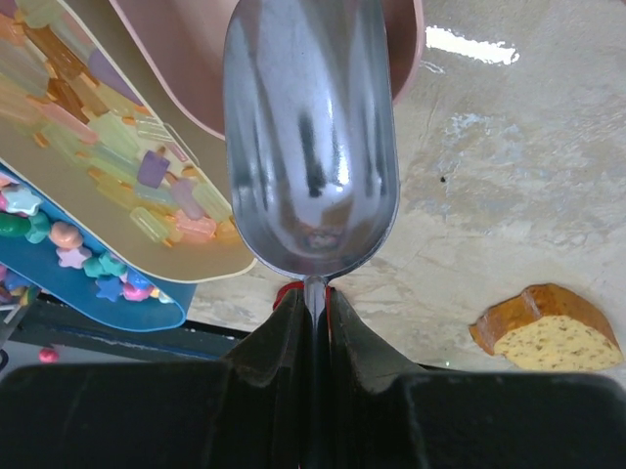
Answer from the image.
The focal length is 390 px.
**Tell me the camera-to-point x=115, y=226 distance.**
~24.6 cm.

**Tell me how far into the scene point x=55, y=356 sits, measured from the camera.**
~51.0 cm.

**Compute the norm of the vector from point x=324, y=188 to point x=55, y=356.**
~56.3 cm.

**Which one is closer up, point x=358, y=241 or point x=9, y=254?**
Point x=358, y=241.

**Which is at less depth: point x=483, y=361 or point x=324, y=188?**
Point x=324, y=188.

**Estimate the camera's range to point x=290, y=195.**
~11.1 cm.

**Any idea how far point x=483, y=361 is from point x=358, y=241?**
~34.8 cm.

